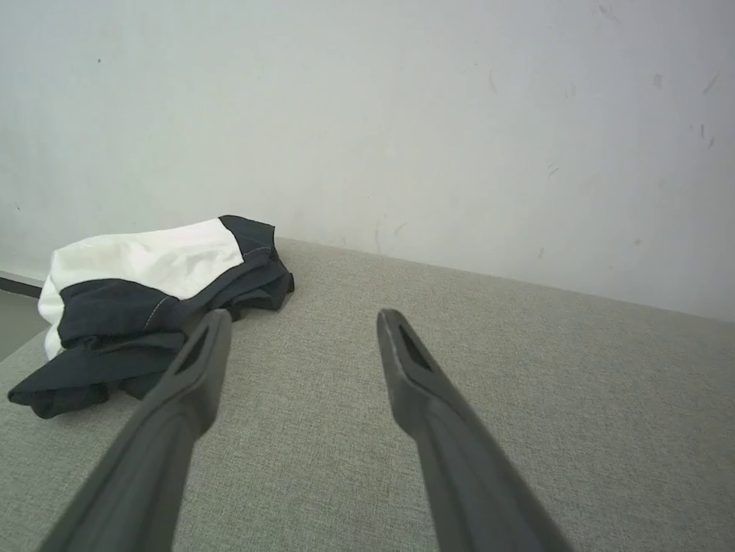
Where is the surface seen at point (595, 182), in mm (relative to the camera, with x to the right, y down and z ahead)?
(324, -134, 577)

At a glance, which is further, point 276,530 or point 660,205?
point 660,205

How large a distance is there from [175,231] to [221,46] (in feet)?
1.11

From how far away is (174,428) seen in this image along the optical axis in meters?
0.07

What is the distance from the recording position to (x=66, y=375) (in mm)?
222

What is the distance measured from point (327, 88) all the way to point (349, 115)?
0.05 metres

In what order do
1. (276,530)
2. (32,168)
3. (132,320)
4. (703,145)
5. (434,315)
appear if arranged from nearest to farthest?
1. (276,530)
2. (132,320)
3. (434,315)
4. (703,145)
5. (32,168)

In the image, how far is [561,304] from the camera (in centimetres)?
46.0

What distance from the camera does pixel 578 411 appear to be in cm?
30.5

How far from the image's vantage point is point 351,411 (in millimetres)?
275

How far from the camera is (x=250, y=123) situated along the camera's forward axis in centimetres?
60.5

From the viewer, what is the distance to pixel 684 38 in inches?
18.95

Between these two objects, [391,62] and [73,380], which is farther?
[391,62]

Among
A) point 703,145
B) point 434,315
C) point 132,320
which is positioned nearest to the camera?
point 132,320

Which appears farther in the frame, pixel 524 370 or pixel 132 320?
pixel 524 370

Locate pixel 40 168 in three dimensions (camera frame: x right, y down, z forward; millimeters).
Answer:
(-691, -228, 702)

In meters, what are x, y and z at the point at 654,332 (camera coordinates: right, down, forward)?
(0.302, 0.060, 0.434)

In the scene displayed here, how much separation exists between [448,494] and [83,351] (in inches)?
10.22

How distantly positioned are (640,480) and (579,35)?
1.652ft

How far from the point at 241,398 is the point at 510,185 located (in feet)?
1.64

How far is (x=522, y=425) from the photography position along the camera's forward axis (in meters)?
0.28

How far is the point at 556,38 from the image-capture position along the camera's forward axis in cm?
50.1

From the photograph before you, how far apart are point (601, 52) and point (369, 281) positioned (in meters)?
0.42
